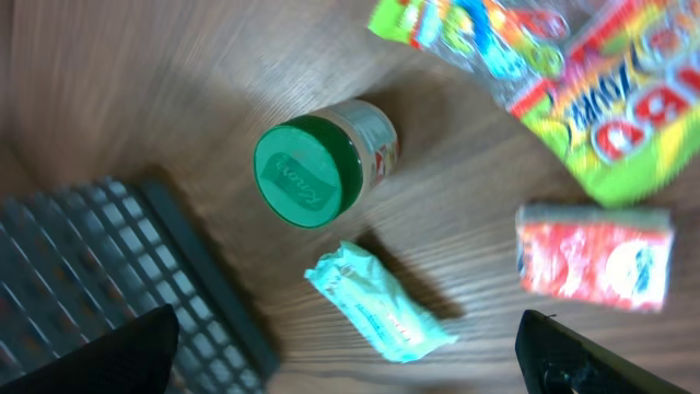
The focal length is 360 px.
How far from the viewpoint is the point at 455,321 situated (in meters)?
0.297

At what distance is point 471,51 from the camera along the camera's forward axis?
0.627ft

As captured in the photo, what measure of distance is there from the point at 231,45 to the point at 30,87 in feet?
1.482

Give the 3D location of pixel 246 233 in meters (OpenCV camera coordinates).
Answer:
(-0.113, 0.043, 0.399)

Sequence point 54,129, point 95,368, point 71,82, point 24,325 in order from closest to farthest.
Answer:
1. point 95,368
2. point 24,325
3. point 71,82
4. point 54,129

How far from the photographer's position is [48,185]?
0.665 metres

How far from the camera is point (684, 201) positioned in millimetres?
187

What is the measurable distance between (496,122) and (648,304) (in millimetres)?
131

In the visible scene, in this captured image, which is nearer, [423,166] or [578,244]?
[578,244]

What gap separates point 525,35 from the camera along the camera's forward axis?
6.81 inches

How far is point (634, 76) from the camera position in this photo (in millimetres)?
156

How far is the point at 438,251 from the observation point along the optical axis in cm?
27.9

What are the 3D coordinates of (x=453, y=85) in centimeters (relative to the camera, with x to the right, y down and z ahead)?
(6.8, -7.0, 22.5)

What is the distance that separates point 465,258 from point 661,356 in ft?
0.428

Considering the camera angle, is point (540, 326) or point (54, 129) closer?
point (540, 326)

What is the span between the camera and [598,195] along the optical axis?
193mm

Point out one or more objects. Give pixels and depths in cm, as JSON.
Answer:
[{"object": "candy bag", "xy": [569, 99], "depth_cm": 18.3}, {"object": "green-lidded jar", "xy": [312, 170], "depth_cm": 20.3}]

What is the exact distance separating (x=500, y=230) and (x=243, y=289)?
0.328 meters
